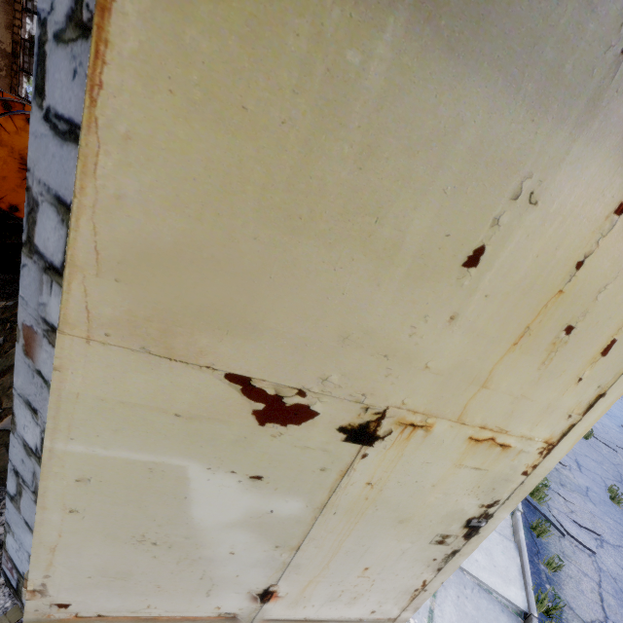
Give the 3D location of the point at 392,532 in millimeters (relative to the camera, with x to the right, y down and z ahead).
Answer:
(523, 1425, 2004)

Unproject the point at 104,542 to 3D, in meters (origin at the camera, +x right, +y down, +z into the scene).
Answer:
(-1.08, 1.21, 1.63)

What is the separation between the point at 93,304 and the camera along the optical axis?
109cm

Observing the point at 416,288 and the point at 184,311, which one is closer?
the point at 184,311

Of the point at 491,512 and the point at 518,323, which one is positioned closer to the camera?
the point at 518,323

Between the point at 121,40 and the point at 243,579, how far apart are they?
8.78 feet

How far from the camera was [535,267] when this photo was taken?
1303 millimetres

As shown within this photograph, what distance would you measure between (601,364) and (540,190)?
3.54 feet

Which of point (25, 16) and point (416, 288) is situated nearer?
point (416, 288)

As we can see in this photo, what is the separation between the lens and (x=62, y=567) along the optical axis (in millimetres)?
1665

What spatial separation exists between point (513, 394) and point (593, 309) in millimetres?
542

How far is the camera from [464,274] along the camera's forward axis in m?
1.27

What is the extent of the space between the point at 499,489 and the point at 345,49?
2.43 meters

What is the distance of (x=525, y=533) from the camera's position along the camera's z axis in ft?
15.4

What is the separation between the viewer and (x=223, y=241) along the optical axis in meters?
1.07

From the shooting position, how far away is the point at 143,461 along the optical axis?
1.44 m

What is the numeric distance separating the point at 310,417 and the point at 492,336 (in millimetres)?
920

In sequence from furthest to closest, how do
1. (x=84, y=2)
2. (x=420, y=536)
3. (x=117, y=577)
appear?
(x=420, y=536) > (x=117, y=577) > (x=84, y=2)

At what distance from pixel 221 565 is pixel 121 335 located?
5.30 ft

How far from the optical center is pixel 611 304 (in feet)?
4.77

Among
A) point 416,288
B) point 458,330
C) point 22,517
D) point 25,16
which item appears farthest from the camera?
point 25,16

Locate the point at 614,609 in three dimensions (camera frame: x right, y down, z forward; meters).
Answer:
(3.99, 3.93, 4.10)

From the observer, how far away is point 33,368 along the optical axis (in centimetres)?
130
